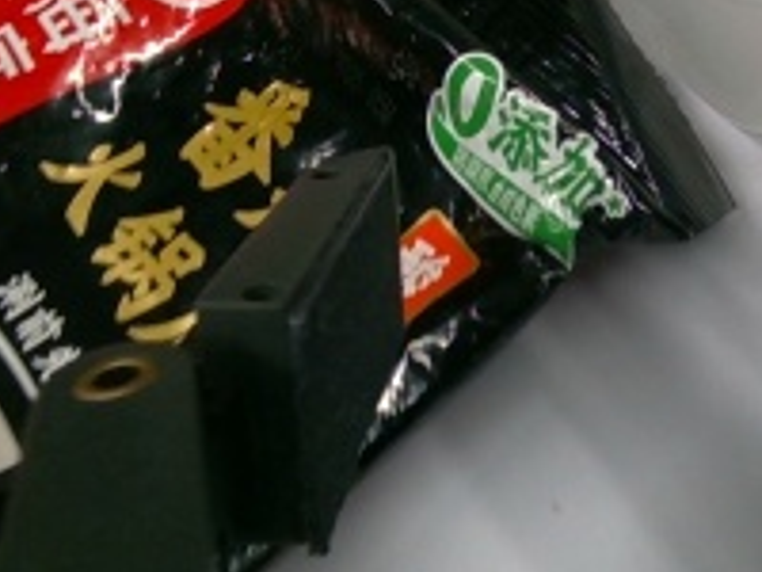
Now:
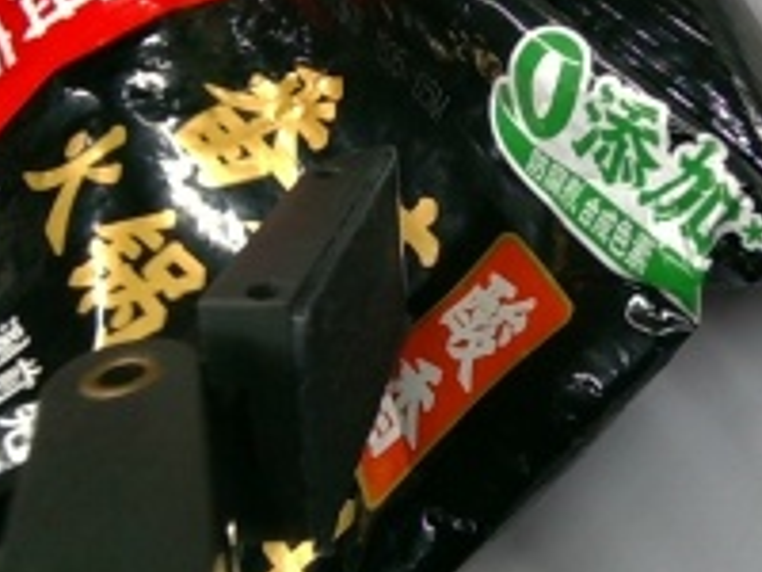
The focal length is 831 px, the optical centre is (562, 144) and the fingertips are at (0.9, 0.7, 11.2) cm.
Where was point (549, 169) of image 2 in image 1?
[469, 161]
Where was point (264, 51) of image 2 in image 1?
[248, 69]
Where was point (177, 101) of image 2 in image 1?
[173, 109]
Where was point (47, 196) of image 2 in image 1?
[69, 188]
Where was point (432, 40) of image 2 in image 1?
[386, 62]
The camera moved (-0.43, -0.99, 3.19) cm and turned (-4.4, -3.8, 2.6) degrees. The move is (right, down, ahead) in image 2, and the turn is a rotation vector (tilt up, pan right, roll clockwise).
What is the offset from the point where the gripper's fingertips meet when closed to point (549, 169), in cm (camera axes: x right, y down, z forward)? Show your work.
Same point in image 1: (469, 161)
Lens distortion: small
With the camera's turn undone = (469, 161) rotated by (4.4, 3.8, -2.6) degrees = (524, 100)
Shift in y = 100 − 169 = -69 px
Pixels from centre = 100 − 144 = -44 px
Depth = (focal length × move down − pixels from centre × move ahead) ÷ shift = (831 × (-0.99) − (-44) × 3.19) ÷ (-69) = (-822.69 − (-140.36)) ÷ (-69) = -682.33 ÷ (-69) = 9.9 cm
Right of the camera = (x − centre x) × depth ÷ focal length = (549 − 562) × 9.9 ÷ 831 = -0.2 cm
Down from the camera = (y − centre y) × depth ÷ focal length = (169 − 144) × 9.9 ÷ 831 = 0.3 cm
Offset = (right, down, depth) − fingertips = (-0.2, 0.3, 9.9) − (0.9, 0.7, 11.2) = (-1.1, -0.4, -1.3) cm
Between the fingers? yes
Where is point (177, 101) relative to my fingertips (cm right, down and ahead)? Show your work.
Same point in image 1: (173, 109)
Lens distortion: small
With the camera's turn undone = (173, 109) rotated by (4.4, 3.8, -2.6) degrees = (234, 63)
Shift in x = 234 − 177 = 57 px
Pixels from centre = 234 − 562 = -328 px
Depth = (focal length × move right − pixels from centre × move ahead) ÷ shift = (831 × (-0.43) − (-328) × 3.19) ÷ 57 = (-357.33 − (-1046.32)) ÷ 57 = 688.99 ÷ 57 = 12.1 cm
Right of the camera = (x − centre x) × depth ÷ focal length = (177 − 562) × 12.1 ÷ 831 = -5.6 cm
Down from the camera = (y − centre y) × depth ÷ focal length = (101 − 144) × 12.1 ÷ 831 = -0.6 cm
Offset = (right, down, depth) − fingertips = (-5.6, -0.6, 12.1) − (0.9, 0.7, 11.2) = (-6.5, -1.3, 0.9) cm
Between the fingers? no
